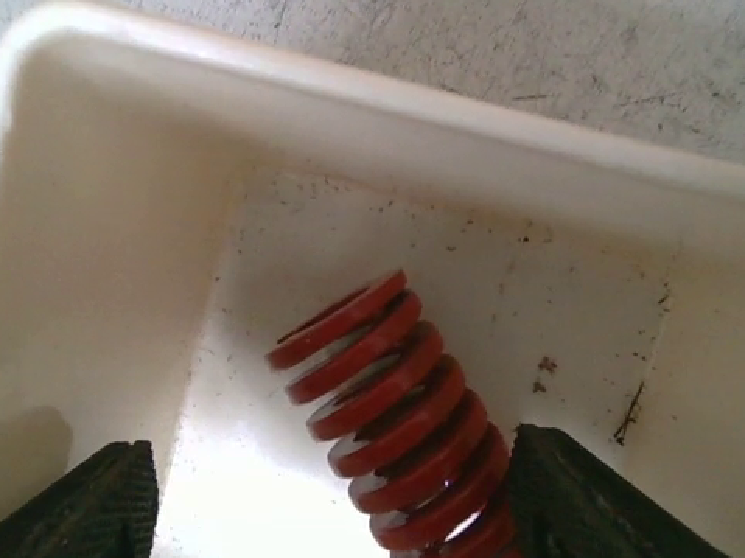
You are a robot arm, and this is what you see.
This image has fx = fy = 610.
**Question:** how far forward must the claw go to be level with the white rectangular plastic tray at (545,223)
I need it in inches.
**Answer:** Still 1.6 in.

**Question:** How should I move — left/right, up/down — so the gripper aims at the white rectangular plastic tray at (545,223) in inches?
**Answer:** 1.7 in to the right and 0.9 in up, then it's aligned.

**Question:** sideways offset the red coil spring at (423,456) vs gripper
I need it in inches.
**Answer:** That's 0.6 in to the right.

